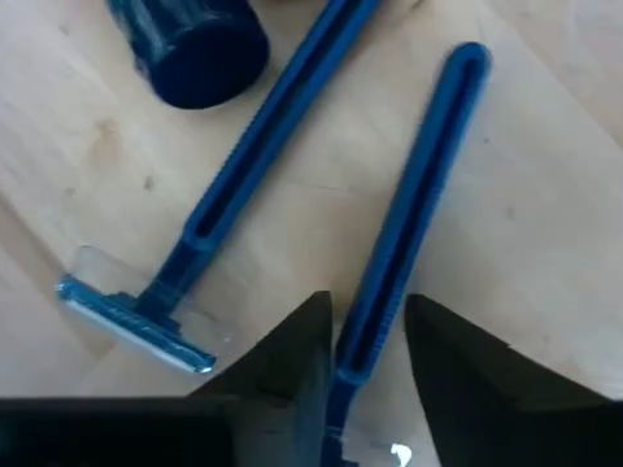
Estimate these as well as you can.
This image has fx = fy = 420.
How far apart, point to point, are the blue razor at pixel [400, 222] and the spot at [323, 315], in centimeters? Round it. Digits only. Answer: 3
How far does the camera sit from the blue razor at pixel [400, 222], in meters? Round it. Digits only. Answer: 0.09
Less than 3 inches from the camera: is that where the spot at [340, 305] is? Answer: No
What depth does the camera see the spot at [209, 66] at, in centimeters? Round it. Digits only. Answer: 9
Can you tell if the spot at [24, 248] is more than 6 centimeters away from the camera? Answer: Yes
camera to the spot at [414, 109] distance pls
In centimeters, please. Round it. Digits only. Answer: 10
